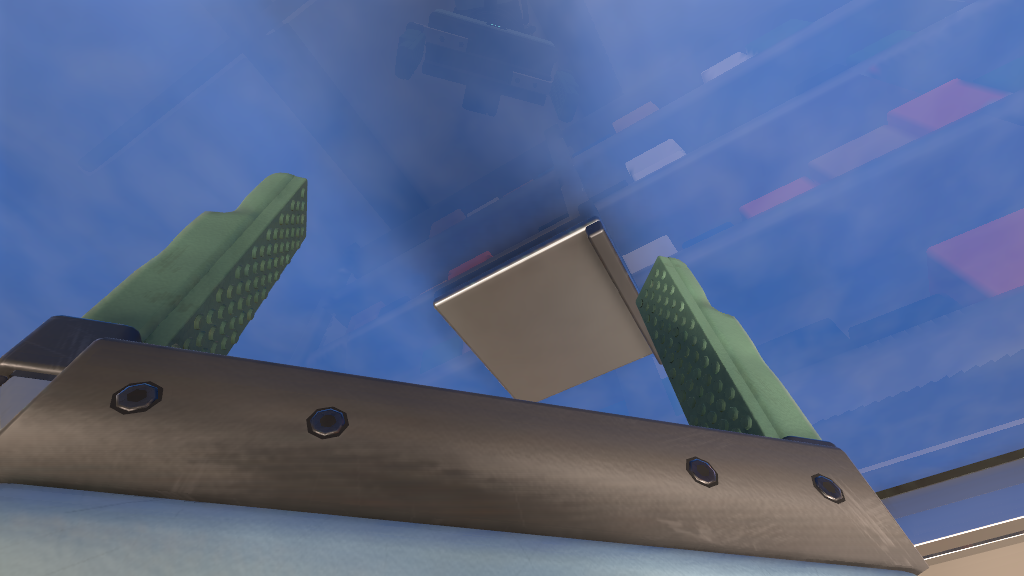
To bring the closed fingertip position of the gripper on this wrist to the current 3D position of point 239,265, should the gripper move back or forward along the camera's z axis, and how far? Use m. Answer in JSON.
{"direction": "back", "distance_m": 0.053}

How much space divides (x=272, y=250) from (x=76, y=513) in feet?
0.27

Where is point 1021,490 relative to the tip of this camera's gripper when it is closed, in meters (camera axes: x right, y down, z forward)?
(0.498, 0.208, 0.303)

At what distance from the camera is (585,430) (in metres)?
0.07

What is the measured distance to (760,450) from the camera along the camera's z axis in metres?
0.07

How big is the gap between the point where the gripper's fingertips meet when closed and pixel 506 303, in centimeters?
14.6

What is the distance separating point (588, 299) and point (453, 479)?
24.9 centimetres

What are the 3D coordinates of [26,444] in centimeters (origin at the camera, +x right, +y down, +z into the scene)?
(-4.8, 1.5, 4.6)

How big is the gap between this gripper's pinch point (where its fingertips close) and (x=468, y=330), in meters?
0.16

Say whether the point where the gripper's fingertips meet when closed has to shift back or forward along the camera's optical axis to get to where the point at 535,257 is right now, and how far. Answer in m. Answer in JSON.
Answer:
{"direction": "forward", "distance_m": 0.126}

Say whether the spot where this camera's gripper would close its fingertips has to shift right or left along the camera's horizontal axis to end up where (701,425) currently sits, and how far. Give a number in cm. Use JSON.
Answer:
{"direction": "right", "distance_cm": 5.4}

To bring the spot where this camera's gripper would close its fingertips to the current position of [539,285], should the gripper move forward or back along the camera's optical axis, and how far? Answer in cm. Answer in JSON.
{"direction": "forward", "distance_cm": 13.8}

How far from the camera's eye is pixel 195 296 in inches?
3.41

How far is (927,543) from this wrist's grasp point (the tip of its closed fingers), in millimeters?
583

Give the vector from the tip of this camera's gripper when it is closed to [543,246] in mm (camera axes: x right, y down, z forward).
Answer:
(26, -11, 124)

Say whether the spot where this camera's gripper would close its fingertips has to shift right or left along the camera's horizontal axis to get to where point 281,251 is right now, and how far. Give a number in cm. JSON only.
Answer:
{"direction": "left", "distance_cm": 5.3}

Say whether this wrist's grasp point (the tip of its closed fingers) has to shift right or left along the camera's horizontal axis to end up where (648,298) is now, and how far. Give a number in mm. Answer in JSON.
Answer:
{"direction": "right", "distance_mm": 53}

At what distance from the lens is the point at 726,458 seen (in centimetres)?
6.9

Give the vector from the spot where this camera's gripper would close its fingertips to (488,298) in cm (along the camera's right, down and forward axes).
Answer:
(-0.7, 2.0, 14.2)

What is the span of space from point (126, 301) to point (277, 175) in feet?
0.20
